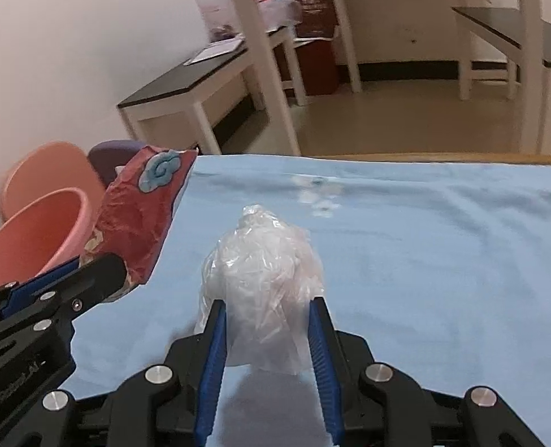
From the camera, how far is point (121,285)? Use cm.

About 15 cm

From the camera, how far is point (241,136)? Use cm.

About 164 cm

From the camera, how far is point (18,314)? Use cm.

About 9 cm

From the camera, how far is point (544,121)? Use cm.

About 59 cm

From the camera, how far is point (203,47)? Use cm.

About 143 cm

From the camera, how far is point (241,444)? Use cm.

About 16 cm

